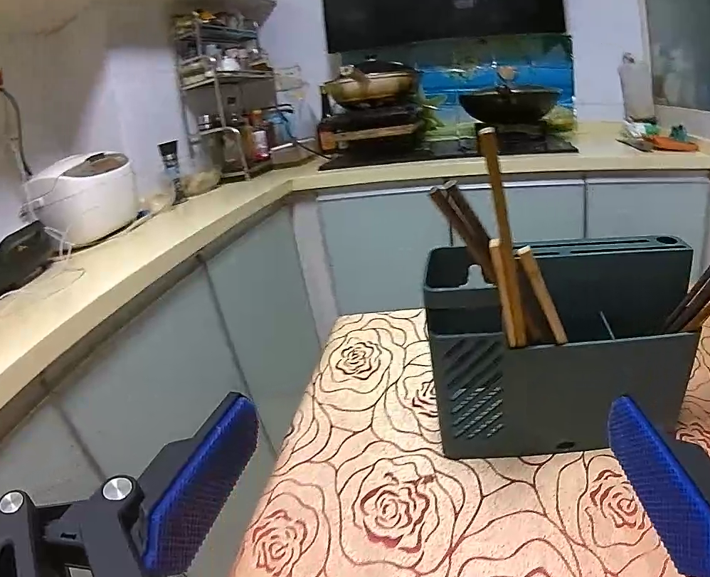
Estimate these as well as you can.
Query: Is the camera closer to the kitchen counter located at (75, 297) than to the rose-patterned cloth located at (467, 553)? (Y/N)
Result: N
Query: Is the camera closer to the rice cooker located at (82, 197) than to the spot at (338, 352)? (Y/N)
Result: N
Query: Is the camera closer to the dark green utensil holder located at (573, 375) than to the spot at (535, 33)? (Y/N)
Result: Y
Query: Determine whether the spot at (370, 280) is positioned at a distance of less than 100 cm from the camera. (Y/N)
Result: N
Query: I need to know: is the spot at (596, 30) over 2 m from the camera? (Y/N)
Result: N
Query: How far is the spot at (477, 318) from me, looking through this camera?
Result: 28.7 cm
